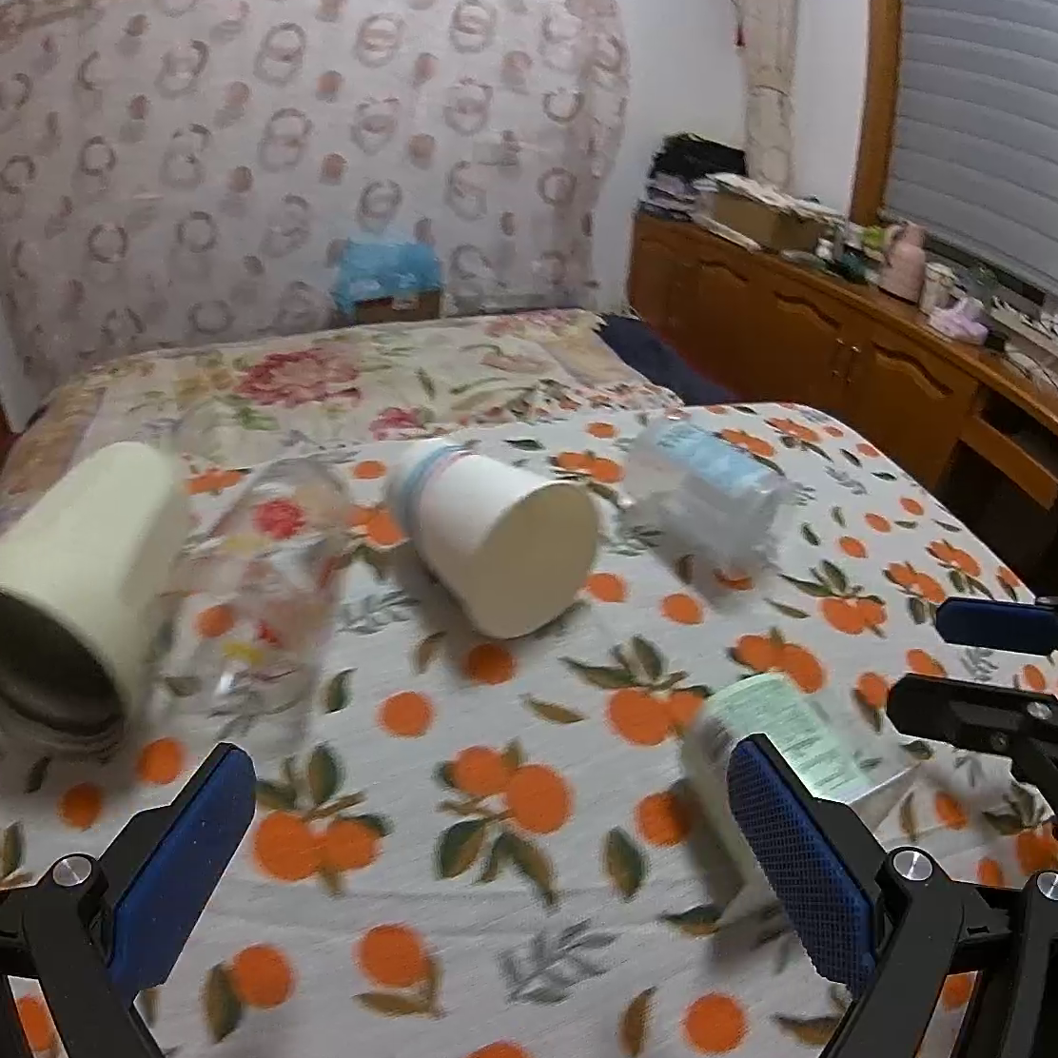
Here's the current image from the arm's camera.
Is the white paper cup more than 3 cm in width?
yes
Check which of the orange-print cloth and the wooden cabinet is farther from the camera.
The wooden cabinet is farther.
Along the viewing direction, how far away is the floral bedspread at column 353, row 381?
I'd estimate 109.3 cm.
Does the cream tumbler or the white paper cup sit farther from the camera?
The white paper cup is the farther one.
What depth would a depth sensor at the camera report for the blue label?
Roughly 27.3 cm.
